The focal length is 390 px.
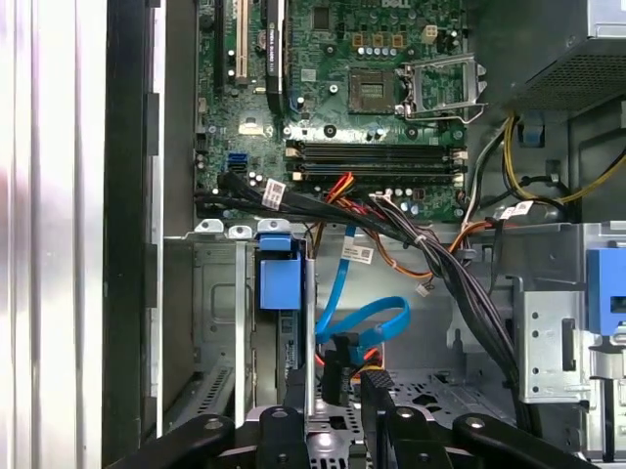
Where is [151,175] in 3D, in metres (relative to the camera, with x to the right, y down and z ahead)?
(-0.080, -0.032, 0.194)

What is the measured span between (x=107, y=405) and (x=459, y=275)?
0.740 ft

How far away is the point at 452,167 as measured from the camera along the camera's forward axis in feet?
1.128

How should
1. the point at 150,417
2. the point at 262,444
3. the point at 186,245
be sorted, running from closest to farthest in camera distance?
1. the point at 262,444
2. the point at 150,417
3. the point at 186,245

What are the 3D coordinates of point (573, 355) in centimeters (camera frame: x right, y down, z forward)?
(14.4, 6.4, 21.0)

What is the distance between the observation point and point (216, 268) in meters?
0.359

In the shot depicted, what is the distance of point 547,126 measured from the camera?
37.2cm

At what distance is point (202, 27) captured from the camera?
346mm

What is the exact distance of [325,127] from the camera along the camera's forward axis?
0.352 meters

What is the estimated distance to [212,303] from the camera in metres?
0.358

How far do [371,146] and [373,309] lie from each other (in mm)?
163

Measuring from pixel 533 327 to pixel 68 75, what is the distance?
431 mm

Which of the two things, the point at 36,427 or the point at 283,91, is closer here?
the point at 283,91

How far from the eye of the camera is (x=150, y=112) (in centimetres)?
19.4

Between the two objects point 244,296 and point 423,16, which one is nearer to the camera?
point 244,296

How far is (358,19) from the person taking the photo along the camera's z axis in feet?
1.172

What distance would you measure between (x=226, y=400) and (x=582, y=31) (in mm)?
324
